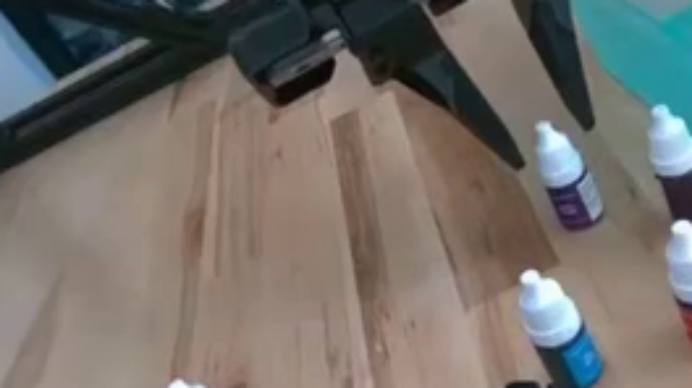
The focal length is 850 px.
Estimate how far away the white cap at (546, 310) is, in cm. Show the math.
Real size ≈ 2.6 cm
Endpoints: (527, 271), (563, 344)
Size in the image = sqrt((563 - 527)^2 + (344 - 271)^2) = 81 px
Distance = focal length * real size / size in the image = 850 * 2.6 / 81 = 27.3 cm
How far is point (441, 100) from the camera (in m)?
0.335
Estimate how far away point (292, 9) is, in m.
0.316
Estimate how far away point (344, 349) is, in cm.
36.2
